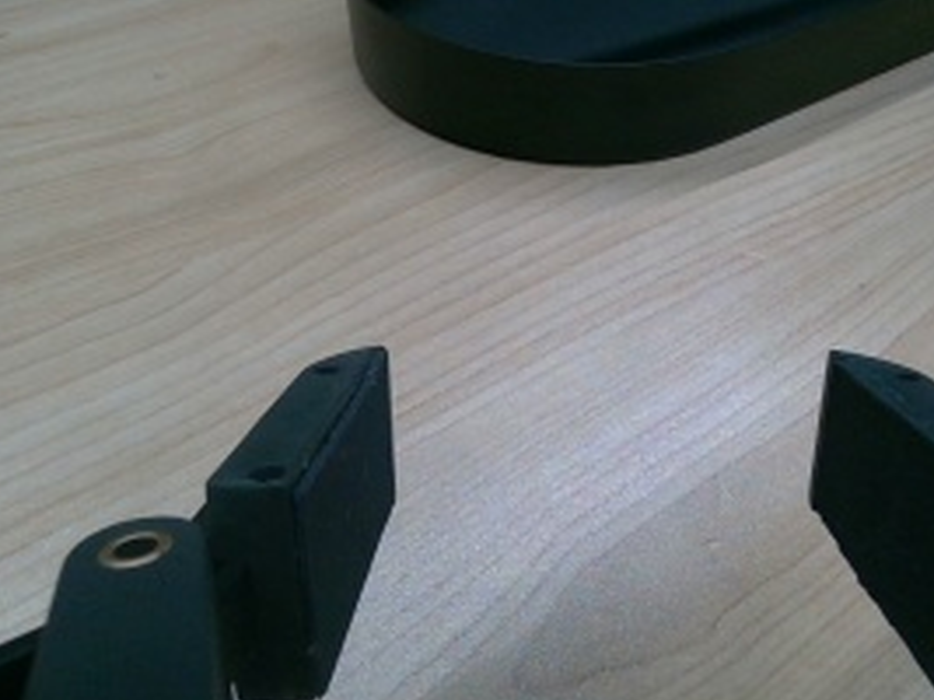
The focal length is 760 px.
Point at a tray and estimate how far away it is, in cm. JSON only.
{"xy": [610, 89], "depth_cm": 20.1}
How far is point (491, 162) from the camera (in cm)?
21.9
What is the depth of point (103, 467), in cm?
15.0
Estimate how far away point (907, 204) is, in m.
0.211
